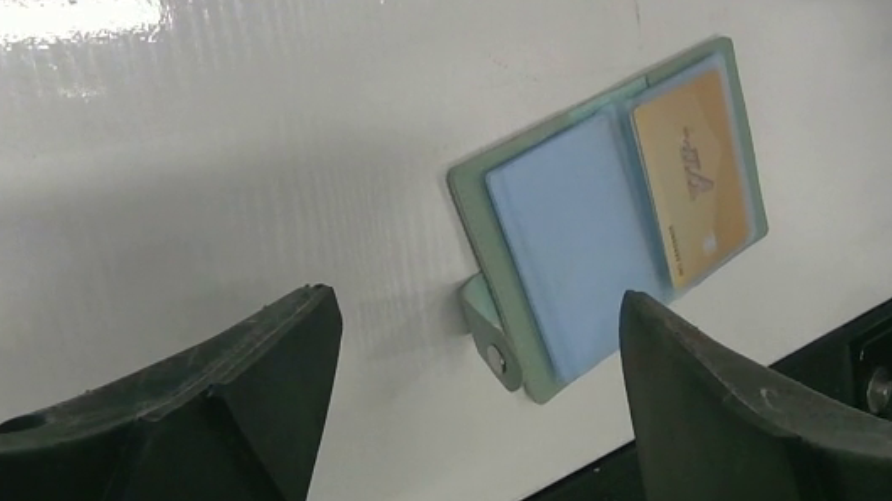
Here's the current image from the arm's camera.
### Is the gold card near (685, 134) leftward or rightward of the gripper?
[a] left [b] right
[b] right

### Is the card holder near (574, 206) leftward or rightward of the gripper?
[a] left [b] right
[b] right

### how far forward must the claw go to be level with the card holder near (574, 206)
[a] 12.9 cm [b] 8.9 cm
[b] 8.9 cm

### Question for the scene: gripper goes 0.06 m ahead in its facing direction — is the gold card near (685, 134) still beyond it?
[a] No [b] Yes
[b] Yes

